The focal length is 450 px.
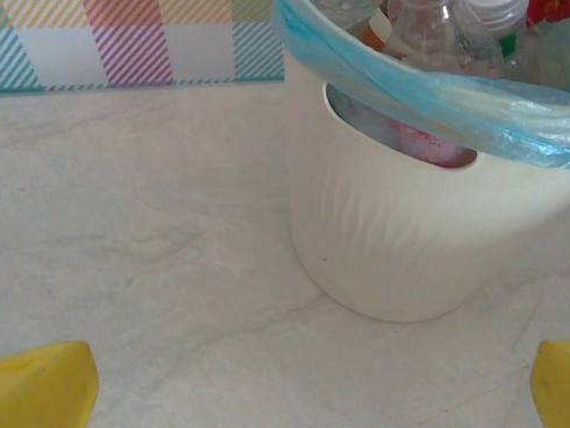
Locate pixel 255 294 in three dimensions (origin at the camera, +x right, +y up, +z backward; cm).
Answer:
(-2.9, -8.0, -45.6)

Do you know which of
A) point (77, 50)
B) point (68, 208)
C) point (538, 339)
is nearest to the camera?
point (538, 339)

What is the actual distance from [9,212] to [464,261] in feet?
1.516

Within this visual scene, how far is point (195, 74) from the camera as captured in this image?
2.100 ft

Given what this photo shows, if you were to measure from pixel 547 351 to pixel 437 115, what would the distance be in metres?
0.133

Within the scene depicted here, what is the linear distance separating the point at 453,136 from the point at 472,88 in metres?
0.024

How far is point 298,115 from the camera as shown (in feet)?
0.988

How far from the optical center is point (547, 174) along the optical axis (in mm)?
224

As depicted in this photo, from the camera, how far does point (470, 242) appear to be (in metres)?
0.296

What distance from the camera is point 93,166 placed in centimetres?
53.9

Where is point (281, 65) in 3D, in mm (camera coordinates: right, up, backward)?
(-5, 214, -644)

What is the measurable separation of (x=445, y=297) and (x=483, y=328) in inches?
3.20

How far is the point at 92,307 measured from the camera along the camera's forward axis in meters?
0.443

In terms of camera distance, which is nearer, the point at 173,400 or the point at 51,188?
the point at 173,400

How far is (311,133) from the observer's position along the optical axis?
294mm

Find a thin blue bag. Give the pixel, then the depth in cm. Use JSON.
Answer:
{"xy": [547, 128], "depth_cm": 19.1}

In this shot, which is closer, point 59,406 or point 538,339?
point 59,406

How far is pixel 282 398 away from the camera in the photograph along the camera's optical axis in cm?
40.3
